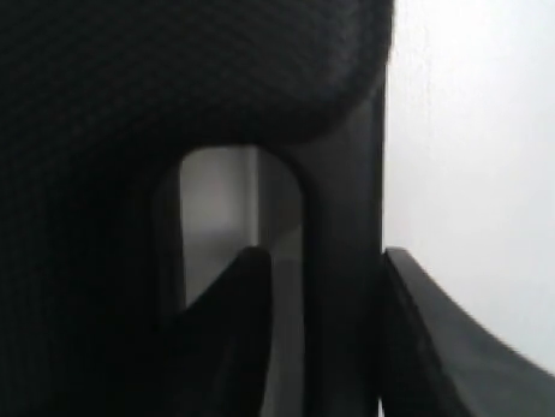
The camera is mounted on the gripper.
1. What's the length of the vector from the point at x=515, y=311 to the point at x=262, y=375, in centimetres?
That's roughly 7.5 centimetres.
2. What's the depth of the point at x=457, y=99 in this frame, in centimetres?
Approximately 13.2 centimetres.
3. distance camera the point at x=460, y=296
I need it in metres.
It's roughly 0.148 metres from the lens.
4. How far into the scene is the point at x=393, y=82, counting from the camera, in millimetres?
Looks like 131 millimetres.
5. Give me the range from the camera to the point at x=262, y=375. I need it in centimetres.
I'd say 10.9 centimetres.
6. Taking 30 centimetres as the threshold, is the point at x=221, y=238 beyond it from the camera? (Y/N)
N
